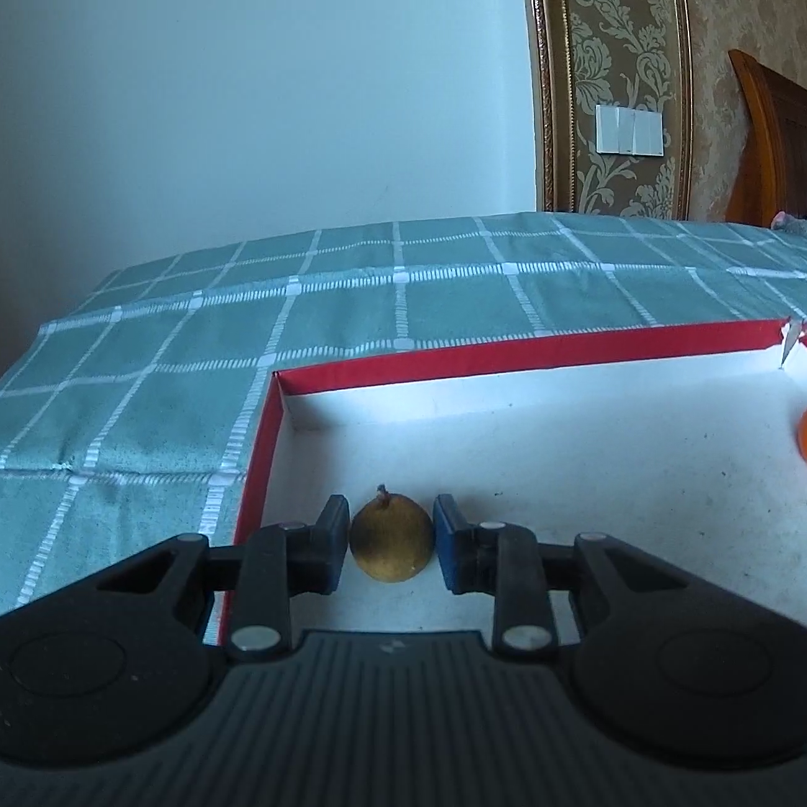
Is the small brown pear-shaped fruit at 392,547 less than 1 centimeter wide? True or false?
false
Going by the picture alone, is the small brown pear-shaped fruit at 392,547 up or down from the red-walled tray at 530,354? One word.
down
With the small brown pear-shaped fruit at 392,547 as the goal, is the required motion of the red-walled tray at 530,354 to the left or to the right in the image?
left
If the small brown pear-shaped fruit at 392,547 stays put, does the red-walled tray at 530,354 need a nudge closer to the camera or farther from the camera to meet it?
closer
